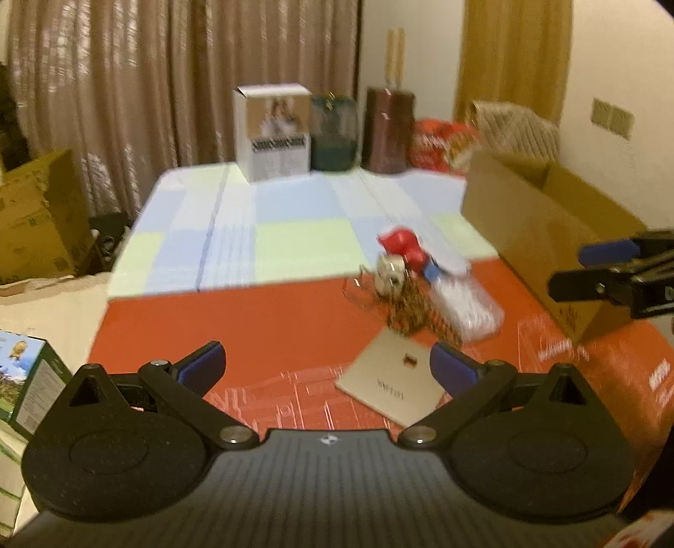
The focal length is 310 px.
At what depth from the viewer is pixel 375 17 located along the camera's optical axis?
101.5 cm

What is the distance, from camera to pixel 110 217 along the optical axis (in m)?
1.357

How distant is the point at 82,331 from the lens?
590 mm

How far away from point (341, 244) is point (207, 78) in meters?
1.223

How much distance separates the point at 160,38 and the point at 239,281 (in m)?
1.349

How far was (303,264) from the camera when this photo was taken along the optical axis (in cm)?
40.8

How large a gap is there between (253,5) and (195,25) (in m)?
0.276

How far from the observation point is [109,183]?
4.283ft

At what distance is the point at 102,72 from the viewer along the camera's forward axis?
3.162ft

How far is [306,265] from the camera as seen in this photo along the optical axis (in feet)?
1.339

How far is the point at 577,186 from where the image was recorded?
0.444m

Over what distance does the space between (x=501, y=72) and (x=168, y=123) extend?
1355mm

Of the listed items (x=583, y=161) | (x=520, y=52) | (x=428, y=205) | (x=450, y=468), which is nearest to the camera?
(x=450, y=468)

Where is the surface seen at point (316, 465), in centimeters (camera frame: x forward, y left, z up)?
(5.2, 0.2, -3.7)

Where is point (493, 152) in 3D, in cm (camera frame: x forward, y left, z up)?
(47.7, -28.9, 20.7)

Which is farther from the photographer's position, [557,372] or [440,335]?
[440,335]

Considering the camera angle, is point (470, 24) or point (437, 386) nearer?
point (437, 386)

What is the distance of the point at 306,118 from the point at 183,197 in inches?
11.17

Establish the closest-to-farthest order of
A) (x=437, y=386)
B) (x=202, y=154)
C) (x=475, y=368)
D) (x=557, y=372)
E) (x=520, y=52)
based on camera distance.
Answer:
(x=557, y=372)
(x=475, y=368)
(x=437, y=386)
(x=520, y=52)
(x=202, y=154)

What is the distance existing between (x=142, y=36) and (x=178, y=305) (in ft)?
4.665

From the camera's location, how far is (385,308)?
35.2 cm

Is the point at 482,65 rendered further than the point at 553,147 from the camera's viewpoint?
No

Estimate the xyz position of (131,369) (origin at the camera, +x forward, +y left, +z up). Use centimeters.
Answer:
(25.9, 19.9, -10.0)
